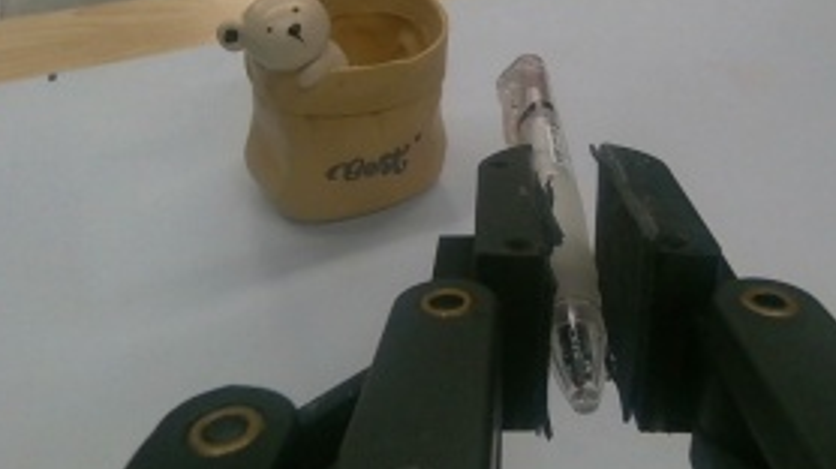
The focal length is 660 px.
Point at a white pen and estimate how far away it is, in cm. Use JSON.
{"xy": [584, 374], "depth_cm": 8.9}
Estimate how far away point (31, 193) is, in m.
0.277
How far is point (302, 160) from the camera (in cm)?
24.6
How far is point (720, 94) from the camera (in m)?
0.366
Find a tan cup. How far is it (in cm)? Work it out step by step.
Pixel: (347, 139)
Opposite edges: (255, 96), (438, 101)
Size in the image = √((438 - 255)² + (101 - 96)²) = 183 px
Actual size ≈ 6.8 cm
Depth = focal length · actual size / size in the image = 660 · 6.8 / 183 = 24.5 cm
